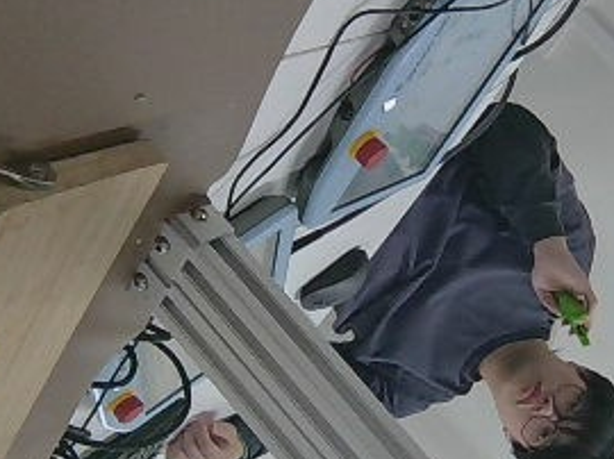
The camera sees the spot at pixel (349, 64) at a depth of 0.88 m.
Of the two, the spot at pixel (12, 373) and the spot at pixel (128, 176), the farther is the spot at pixel (12, 373).
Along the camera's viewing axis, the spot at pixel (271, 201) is 0.96 m out.
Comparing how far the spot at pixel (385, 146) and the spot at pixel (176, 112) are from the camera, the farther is the spot at pixel (385, 146).
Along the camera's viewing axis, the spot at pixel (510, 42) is 1.02 m out.
